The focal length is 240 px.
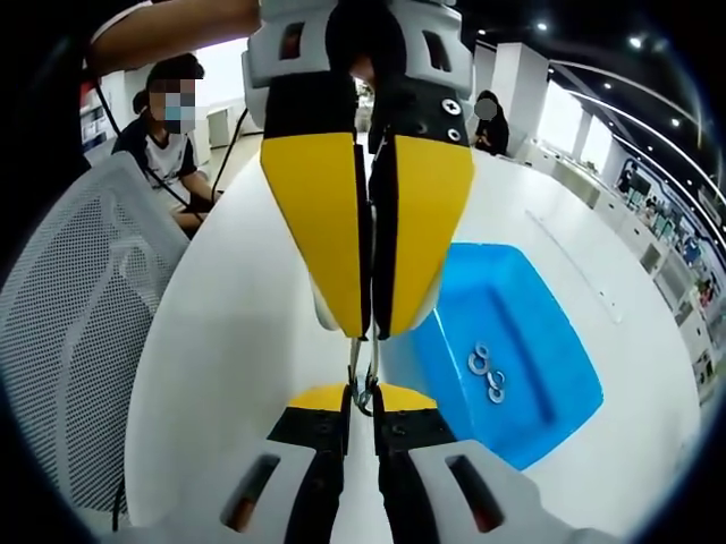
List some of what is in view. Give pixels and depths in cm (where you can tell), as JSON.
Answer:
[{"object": "blue container", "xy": [533, 374], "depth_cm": 15.5}, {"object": "mesh chair", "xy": [68, 329]}]

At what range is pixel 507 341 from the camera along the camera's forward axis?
0.592 feet

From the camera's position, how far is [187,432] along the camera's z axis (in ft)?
0.335

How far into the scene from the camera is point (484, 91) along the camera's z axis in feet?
4.715

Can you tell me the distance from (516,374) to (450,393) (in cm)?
8.7

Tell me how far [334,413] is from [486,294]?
19.6cm

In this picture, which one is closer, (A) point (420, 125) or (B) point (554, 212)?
(A) point (420, 125)

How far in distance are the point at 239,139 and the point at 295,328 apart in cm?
459.4

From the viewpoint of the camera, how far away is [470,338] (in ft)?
0.594

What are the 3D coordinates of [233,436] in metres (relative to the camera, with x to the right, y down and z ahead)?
(-0.084, 0.102, 0.110)

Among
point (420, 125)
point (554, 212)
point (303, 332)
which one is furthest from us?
point (554, 212)

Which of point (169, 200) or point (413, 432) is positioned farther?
point (169, 200)

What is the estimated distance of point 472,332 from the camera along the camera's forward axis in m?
0.186

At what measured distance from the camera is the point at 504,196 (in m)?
0.435

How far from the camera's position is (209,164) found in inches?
96.04

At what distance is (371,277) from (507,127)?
2388 millimetres

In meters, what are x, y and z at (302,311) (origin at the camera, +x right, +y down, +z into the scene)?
(-0.051, 0.028, 0.190)

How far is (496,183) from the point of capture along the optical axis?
1.622 feet
